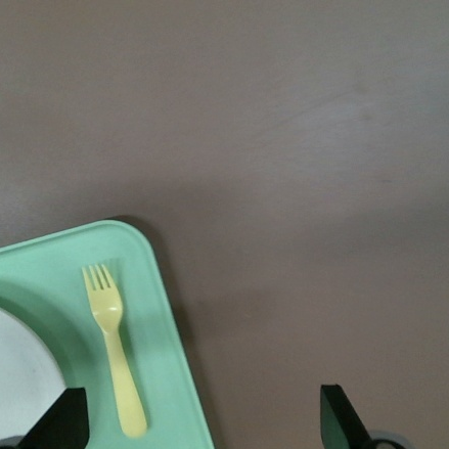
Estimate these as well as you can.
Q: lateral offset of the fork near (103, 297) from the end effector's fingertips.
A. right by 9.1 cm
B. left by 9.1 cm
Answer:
B. left by 9.1 cm
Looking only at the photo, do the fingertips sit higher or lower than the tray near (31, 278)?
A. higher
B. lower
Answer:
B. lower
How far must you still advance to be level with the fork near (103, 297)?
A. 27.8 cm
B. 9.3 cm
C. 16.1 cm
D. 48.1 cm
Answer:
C. 16.1 cm
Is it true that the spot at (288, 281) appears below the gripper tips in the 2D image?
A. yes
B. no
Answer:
B. no
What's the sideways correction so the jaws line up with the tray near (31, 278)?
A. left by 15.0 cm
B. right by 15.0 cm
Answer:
A. left by 15.0 cm
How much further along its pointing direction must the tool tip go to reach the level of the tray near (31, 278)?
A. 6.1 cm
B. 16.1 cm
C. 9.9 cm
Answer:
B. 16.1 cm
